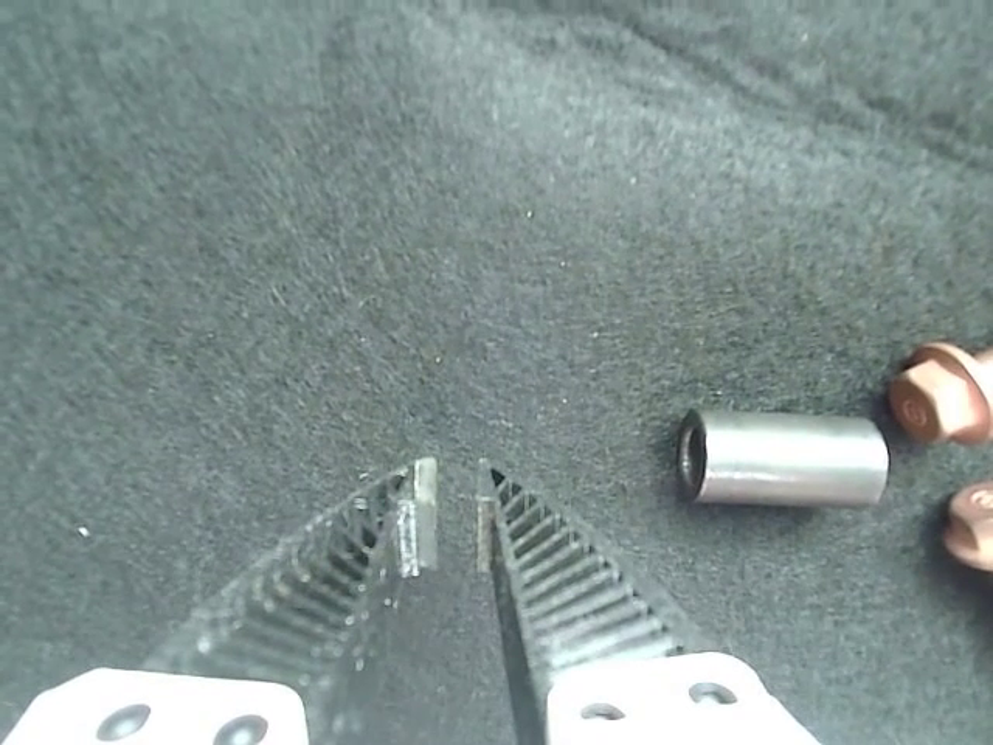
I need the width of the loose sleeve at (785, 460). Use cm. Answer: 1.6 cm
